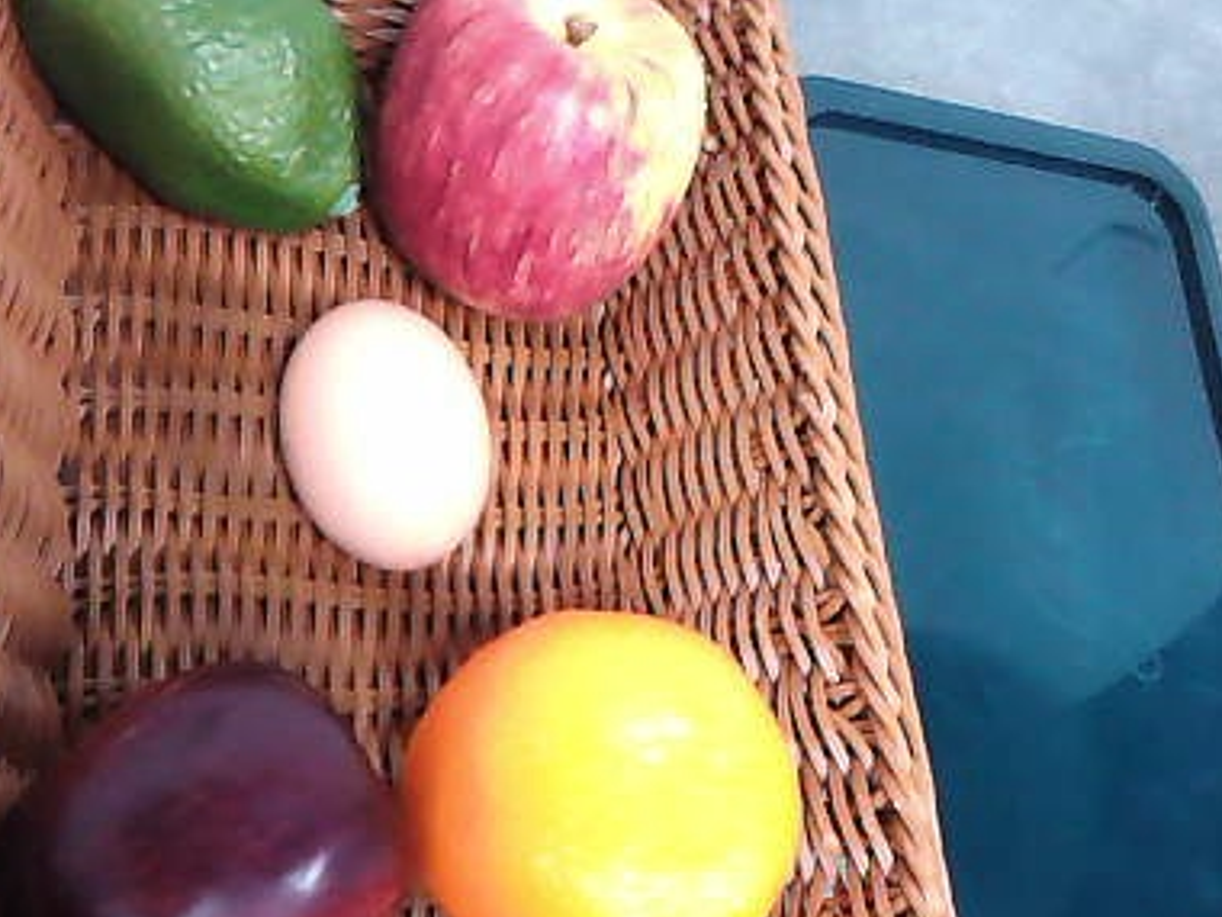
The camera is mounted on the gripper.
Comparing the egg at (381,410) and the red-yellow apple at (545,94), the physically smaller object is the egg.
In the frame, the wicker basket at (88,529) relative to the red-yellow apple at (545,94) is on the left.
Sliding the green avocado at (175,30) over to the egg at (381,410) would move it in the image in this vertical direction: down.
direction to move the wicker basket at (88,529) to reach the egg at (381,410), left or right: right
